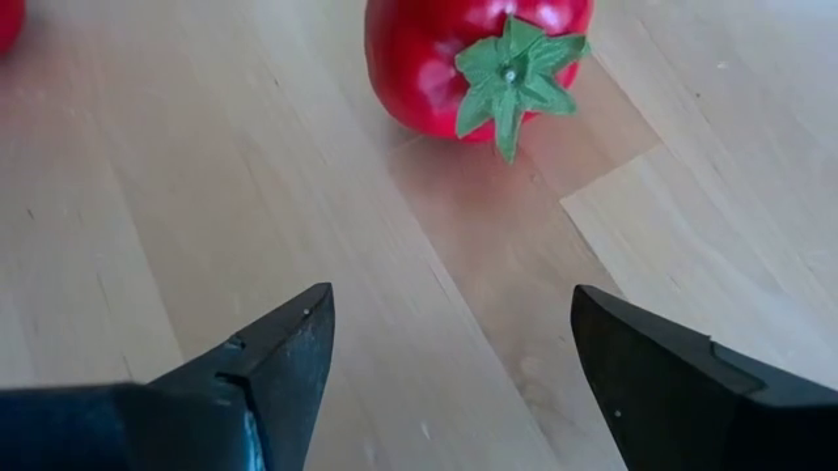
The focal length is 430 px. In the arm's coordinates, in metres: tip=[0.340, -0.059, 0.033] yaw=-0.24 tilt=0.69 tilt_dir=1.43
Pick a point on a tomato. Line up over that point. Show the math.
Tomato: at (423, 32)
Where the gripper would land: (459, 326)
Offset right in the picture: about -0.008 m
Offset up in the picture: about 0.075 m
Picture right, in the arm's axes = (cos(yaw), sin(yaw)) = (cos(-0.24), sin(-0.24)) = (0.971, -0.238)
Picture up, in the arm's axes = (-sin(yaw), cos(yaw)) = (0.238, 0.971)
Move = offset right * picture right + offset up * picture up = -0.008 * (0.971, -0.238) + 0.075 * (0.238, 0.971) = (0.010, 0.075) m
Target = tip + move = (0.340, -0.059) + (0.010, 0.075) = (0.350, 0.016) m
Distance to move = sqrt(0.010^2 + 0.075^2) = 0.076 m
Lined up already (within 0.02 m)? 0.076 >= 0.02, so no
